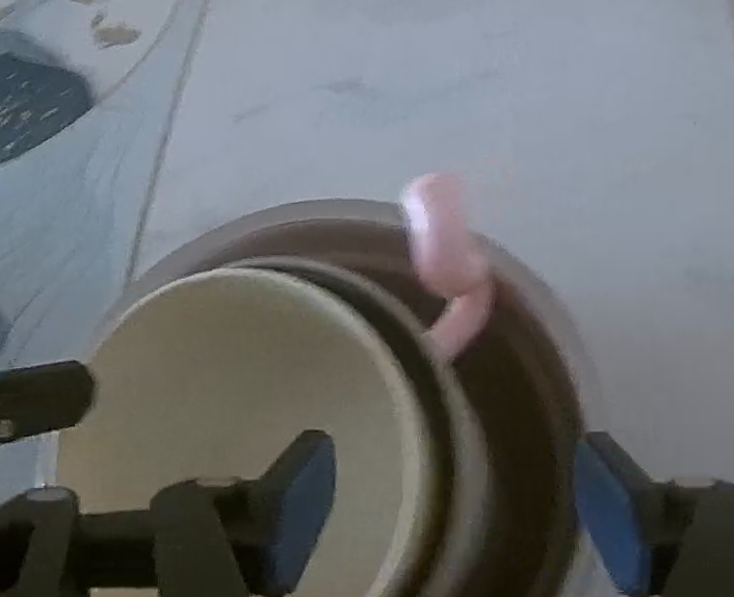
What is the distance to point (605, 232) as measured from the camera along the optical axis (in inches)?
12.33

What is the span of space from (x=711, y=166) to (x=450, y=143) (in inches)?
4.73

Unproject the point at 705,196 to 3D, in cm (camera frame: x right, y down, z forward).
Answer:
(14.6, -4.4, 31.1)

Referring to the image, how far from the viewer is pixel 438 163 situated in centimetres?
34.6

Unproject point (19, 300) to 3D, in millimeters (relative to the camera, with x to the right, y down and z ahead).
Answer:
(-173, 2, 357)

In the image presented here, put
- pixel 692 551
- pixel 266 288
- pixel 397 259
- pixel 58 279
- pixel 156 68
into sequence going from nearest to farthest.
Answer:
pixel 692 551
pixel 266 288
pixel 397 259
pixel 58 279
pixel 156 68

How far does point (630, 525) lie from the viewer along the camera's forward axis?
0.092 meters

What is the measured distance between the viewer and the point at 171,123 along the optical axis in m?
0.392

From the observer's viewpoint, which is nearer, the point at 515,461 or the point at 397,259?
the point at 515,461

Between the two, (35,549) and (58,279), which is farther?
(58,279)

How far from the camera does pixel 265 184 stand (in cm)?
36.0

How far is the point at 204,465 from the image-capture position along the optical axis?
0.602 feet

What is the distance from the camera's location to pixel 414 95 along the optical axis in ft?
1.209

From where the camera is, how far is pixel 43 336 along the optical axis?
344 millimetres

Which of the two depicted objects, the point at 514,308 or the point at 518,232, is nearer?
the point at 514,308

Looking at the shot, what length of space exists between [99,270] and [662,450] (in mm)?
262

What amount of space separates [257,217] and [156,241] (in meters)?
0.095

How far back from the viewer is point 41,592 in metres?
0.071

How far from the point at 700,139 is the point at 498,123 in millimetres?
95

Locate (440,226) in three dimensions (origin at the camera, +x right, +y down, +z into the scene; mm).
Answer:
(20, -20, 214)

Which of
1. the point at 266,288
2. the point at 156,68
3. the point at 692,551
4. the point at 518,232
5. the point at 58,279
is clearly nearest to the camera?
the point at 692,551

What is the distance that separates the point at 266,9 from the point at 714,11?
0.821 feet
